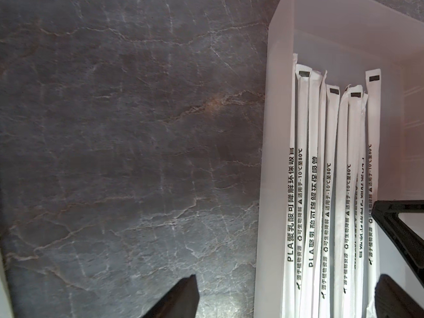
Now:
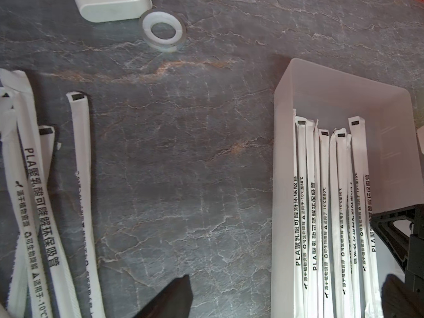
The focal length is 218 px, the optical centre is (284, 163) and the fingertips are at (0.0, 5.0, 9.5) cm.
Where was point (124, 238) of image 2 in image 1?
[47, 227]
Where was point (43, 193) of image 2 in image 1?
out of view
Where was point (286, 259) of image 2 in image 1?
[275, 253]
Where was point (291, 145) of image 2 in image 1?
[289, 104]
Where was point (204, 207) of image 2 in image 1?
[166, 185]
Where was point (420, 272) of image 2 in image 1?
out of view
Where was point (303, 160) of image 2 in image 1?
[304, 126]
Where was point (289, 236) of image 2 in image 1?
[280, 226]
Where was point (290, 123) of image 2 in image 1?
[288, 74]
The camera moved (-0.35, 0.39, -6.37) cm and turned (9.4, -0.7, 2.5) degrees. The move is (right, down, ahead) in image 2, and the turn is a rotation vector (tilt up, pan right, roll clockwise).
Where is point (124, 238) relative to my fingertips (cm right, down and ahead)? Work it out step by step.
Same point in image 1: (47, 227)
Lens distortion: small
Without the rotation = (47, 227) rotated by (-9.4, 0.7, -2.5) degrees = (41, 278)
Shift in x = 41 - 124 = -83 px
Pixels from centre = 41 - 284 = -243 px
Depth = (focal length * move right - pixels from centre * move ahead) / shift = (218 * (-0.35) - (-243) * (-6.37)) / (-83) = (-76.3 - 1547.91) / (-83) = -1624.21 / (-83) = 19.6 cm
Right of the camera ≈ -14.4 cm
Down from the camera ≈ 6.3 cm
Offset = (right, down, depth) - fingertips = (-14.4, 6.3, 19.6) - (0.0, 5.0, 9.5) = (-14.4, 1.3, 10.1) cm
Is that point where the fingertips would close? no
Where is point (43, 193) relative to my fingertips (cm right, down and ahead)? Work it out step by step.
Same point in image 1: out of view, so can't triangulate
Estimated depth ≈ 17.3 cm
Right of the camera ≈ -19.3 cm
Down from the camera ≈ 2.2 cm
Offset = (right, down, depth) - fingertips = (-19.3, 2.2, 17.3) - (0.0, 5.0, 9.5) = (-19.3, -2.8, 7.8) cm
Is that point where the fingertips would close? no
